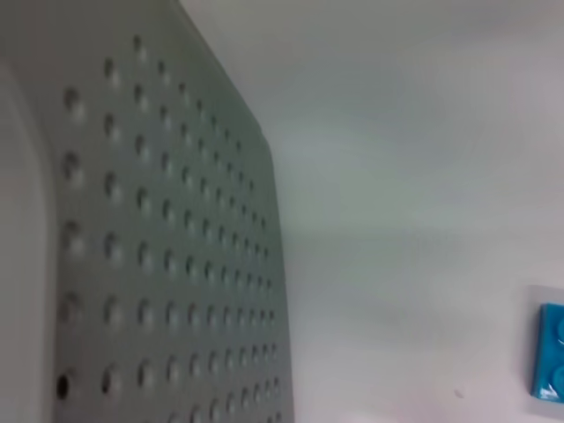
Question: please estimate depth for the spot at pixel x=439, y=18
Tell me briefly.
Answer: The spot at pixel x=439, y=18 is at a depth of 218 mm.

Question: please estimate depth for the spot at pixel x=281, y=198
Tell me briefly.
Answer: The spot at pixel x=281, y=198 is at a depth of 220 mm.

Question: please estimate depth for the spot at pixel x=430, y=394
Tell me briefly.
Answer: The spot at pixel x=430, y=394 is at a depth of 192 mm.

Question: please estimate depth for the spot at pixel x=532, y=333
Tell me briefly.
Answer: The spot at pixel x=532, y=333 is at a depth of 187 mm.

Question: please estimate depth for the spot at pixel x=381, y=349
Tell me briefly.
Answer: The spot at pixel x=381, y=349 is at a depth of 199 mm.

